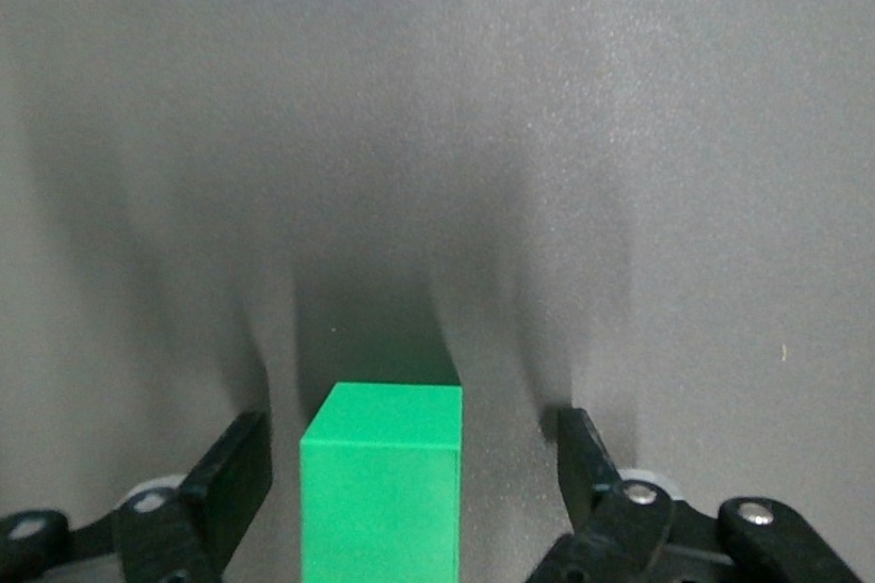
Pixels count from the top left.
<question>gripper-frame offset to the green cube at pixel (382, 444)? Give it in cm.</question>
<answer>left by 0 cm, up by 2 cm, back by 4 cm</answer>
